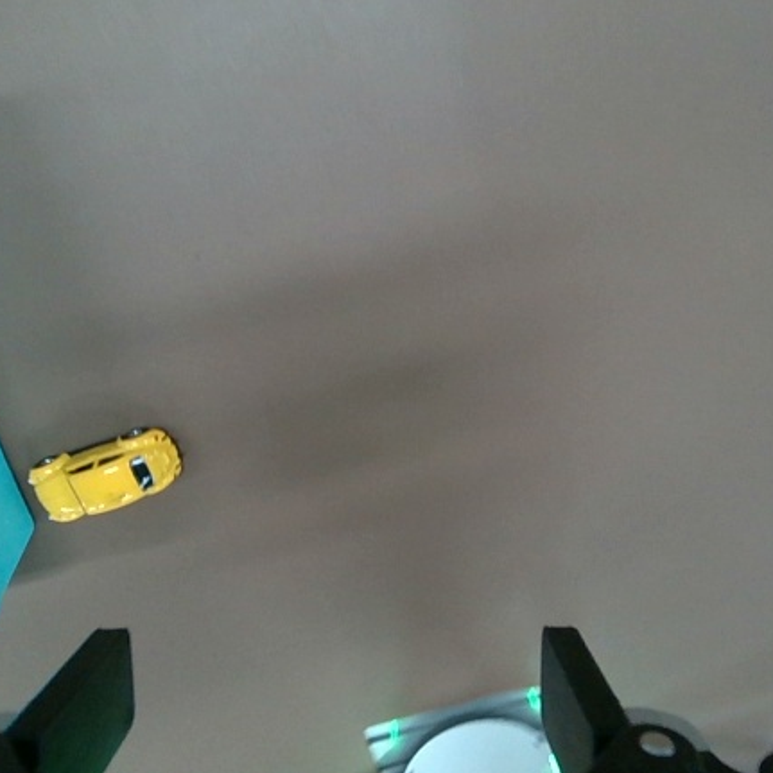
- the yellow beetle car axial distance ahead of gripper: 31.6 centimeters
- the yellow beetle car L/R of the gripper: left
